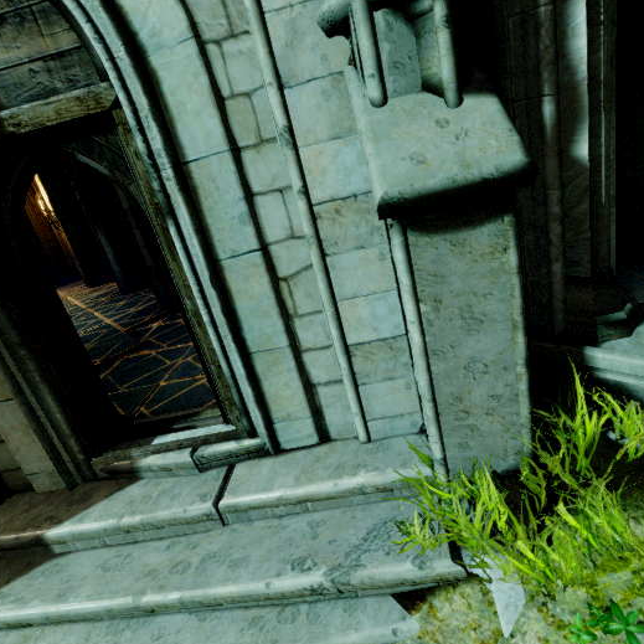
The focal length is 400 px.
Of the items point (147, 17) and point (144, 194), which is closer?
point (147, 17)

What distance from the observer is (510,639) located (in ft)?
6.74

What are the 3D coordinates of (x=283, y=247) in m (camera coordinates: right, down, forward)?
(-0.26, -0.51, 2.68)

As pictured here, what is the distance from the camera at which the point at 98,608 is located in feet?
9.09

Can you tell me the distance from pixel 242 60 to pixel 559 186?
1967 millimetres

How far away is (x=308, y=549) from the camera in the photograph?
269 centimetres

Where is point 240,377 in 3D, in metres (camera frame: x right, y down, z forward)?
(-0.61, 0.41, 3.07)

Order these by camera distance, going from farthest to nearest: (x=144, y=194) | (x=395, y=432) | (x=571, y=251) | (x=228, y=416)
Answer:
(x=228, y=416) → (x=395, y=432) → (x=144, y=194) → (x=571, y=251)

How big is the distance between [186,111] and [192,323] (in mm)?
1477

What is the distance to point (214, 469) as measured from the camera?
11.1ft

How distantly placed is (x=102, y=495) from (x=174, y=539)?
0.82m

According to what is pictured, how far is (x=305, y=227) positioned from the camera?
2.52 metres

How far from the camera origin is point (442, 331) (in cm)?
207

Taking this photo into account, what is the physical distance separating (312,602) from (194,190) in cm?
265

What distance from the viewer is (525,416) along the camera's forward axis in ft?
7.27

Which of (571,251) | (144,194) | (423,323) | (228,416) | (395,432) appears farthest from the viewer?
(228,416)

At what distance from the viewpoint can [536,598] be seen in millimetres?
2086

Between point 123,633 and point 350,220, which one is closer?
point 350,220

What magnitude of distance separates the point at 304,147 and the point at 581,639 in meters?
2.84

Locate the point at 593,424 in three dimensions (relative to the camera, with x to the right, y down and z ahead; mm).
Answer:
(1540, 576, 2224)

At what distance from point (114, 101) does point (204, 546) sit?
302 cm

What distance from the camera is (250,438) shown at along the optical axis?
10.9 feet

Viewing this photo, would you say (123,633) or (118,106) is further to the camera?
(123,633)
